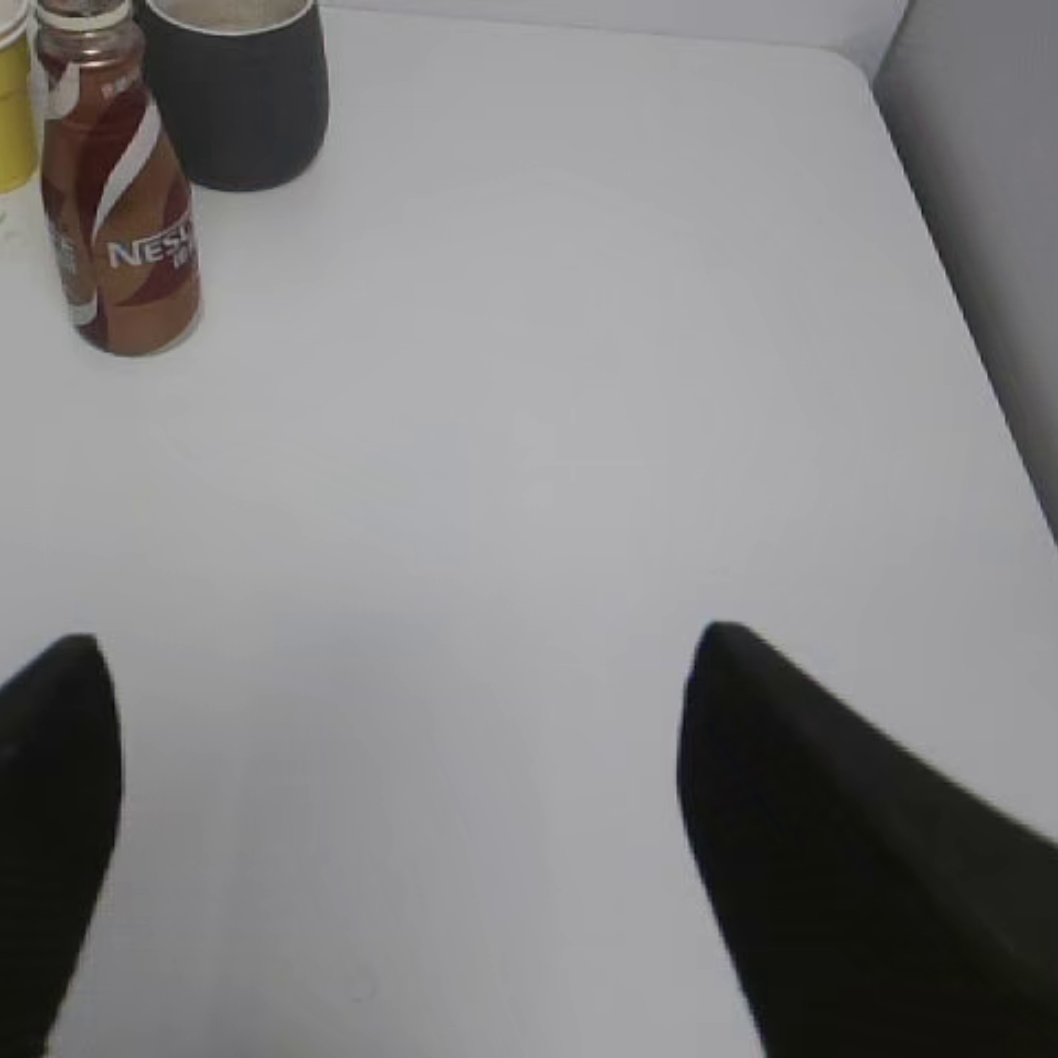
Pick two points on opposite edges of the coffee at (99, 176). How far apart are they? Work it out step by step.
Real span ≈ 5.2 cm
Edges: (40, 184), (182, 167)
Span in the image = √((182 - 40)² + (184 - 167)²) = 143 px
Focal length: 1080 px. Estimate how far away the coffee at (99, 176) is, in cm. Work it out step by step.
Distance from the camera = focal length · real span / span in the image = 1080 · 5.2 / 143 = 39.3 cm
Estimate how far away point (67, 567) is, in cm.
39.5
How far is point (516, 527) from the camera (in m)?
0.421
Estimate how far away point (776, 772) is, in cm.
9.6
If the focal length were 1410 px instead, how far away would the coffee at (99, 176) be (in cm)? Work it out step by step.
Distance from the camera = focal length · real span / span in the image = 1410 · 5.2 / 143 = 51.3 cm
